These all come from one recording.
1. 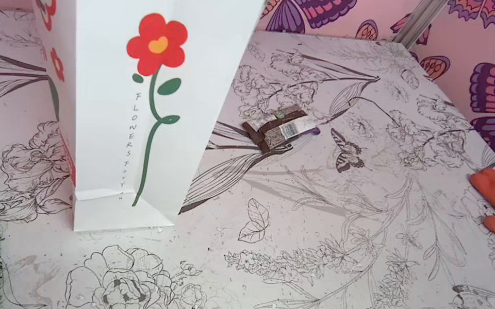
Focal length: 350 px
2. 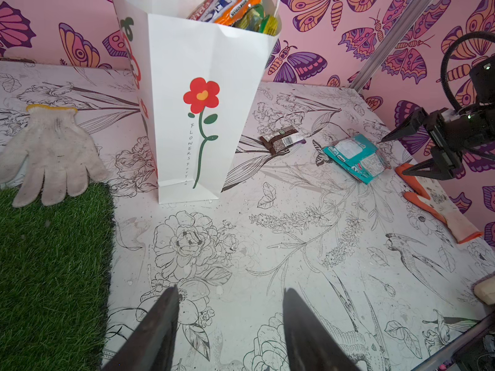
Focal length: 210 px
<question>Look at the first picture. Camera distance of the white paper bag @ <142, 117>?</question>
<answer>Around 26 cm.</answer>
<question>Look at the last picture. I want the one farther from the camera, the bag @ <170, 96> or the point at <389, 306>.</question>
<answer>The point at <389, 306>.</answer>
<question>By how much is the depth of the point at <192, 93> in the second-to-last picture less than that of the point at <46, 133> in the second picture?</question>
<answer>8 cm.</answer>
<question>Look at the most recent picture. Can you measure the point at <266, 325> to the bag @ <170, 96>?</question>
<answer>Around 32 cm.</answer>
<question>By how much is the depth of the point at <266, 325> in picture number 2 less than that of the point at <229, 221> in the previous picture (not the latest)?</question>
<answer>10 cm.</answer>
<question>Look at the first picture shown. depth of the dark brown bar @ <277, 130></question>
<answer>Around 53 cm.</answer>
